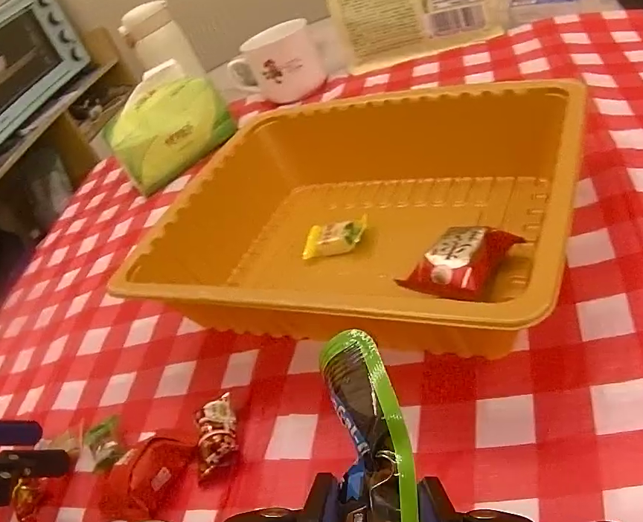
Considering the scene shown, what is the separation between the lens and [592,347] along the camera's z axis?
0.251 metres

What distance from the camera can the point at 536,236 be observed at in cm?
32.4

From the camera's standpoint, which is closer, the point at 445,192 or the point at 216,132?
the point at 445,192

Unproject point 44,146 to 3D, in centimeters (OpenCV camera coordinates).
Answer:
(-70.4, -31.5, 128.0)

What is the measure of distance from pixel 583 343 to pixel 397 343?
3.85 inches

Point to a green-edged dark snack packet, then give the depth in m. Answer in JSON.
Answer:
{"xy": [370, 436], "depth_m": 0.129}

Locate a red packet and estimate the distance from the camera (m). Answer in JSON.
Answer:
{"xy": [460, 261], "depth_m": 0.290}

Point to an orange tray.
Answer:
(341, 317)

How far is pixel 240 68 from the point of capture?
2.151 ft

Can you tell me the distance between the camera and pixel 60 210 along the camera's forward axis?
1.338 meters

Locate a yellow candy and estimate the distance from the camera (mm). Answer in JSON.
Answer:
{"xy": [333, 237], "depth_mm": 377}

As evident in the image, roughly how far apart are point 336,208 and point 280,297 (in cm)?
17.3

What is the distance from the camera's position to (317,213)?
0.435 m

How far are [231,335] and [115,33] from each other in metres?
1.353

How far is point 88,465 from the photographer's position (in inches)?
13.17

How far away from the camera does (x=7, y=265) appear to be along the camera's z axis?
1.226m

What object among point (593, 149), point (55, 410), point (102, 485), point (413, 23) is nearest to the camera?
point (102, 485)

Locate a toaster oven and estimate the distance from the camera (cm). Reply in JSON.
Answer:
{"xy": [13, 58], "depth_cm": 121.4}

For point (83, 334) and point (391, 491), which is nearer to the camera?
point (391, 491)

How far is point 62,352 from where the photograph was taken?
452 mm

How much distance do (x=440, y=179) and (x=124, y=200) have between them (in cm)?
41.2

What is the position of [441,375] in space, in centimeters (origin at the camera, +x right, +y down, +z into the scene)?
(6.2, 5.8, 27.7)
